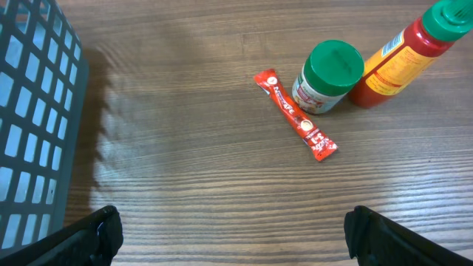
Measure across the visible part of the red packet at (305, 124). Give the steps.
Real size ≈ 15.3 cm
Edges: (263, 71), (328, 154)
Size in the image = √((328 − 263)² + (154 − 71)²) = 105 px
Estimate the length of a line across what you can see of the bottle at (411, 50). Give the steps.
Real size ≈ 4.7 cm
Edges: (398, 35), (426, 67)
Size in the image = √((426 − 398)² + (67 − 35)²) = 43 px
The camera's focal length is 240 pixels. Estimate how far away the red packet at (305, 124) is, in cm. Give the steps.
Depth = focal length × real size / size in the image = 240 × 15.3 / 105 = 35.0 cm
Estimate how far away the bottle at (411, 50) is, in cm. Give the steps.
Depth = focal length × real size / size in the image = 240 × 4.7 / 43 = 26.2 cm
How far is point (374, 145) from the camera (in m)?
0.340
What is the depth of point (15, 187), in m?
0.203
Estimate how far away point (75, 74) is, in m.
0.309
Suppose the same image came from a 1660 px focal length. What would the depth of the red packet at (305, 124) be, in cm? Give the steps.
Depth = focal length × real size / size in the image = 1660 × 15.3 / 105 = 241.9 cm
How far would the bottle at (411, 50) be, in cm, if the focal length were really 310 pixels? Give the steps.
Depth = focal length × real size / size in the image = 310 × 4.7 / 43 = 33.9 cm
